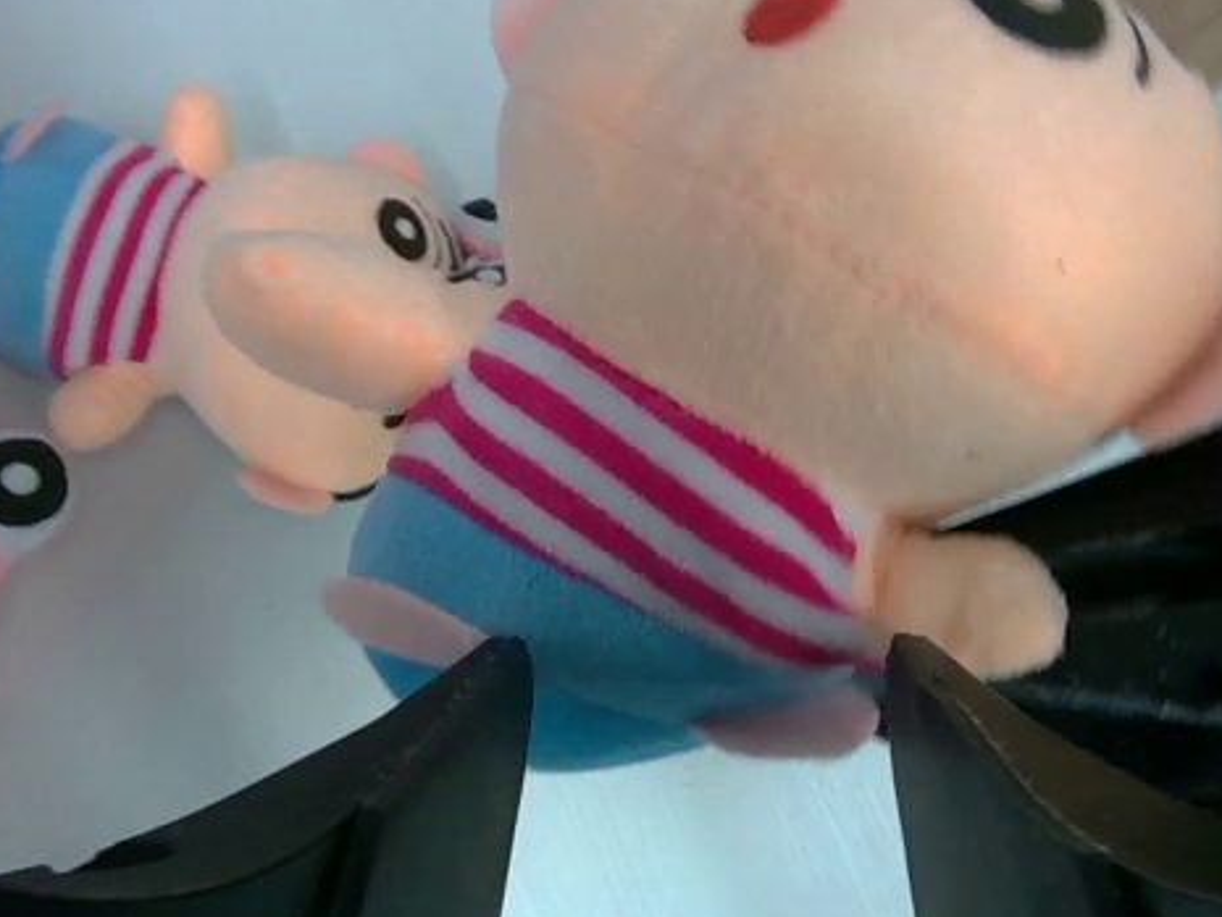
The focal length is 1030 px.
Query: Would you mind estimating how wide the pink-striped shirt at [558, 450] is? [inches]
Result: 1.1 in
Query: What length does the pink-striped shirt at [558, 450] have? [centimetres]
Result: 7.1 cm
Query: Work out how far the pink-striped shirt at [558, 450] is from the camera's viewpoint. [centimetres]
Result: 14.4 cm
